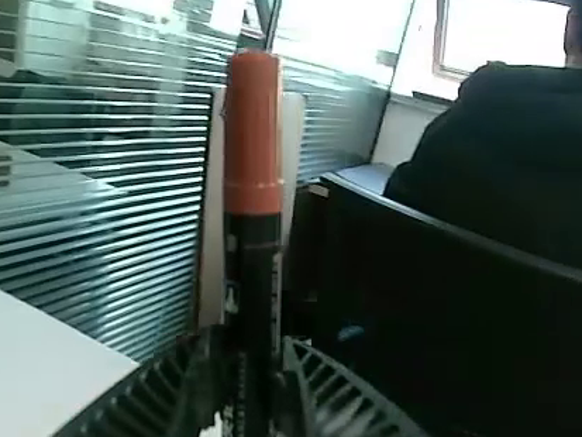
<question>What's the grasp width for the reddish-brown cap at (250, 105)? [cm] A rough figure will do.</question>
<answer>1 centimeter</answer>
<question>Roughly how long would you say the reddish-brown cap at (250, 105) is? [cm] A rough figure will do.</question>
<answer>3 centimeters</answer>
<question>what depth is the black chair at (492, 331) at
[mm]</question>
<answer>714 millimeters</answer>
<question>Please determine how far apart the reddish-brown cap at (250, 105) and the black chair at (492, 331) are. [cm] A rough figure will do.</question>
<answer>66 centimeters</answer>
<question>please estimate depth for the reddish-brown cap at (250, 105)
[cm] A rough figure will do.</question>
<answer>11 centimeters</answer>
